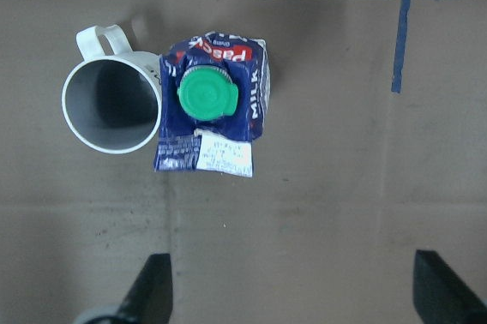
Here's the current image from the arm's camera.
the cup offset left or right of the gripper: 17cm left
in-hand camera vertical offset from the gripper axis to the cup: 5cm up
remaining stroke from the jaw tips to the cup: 25cm
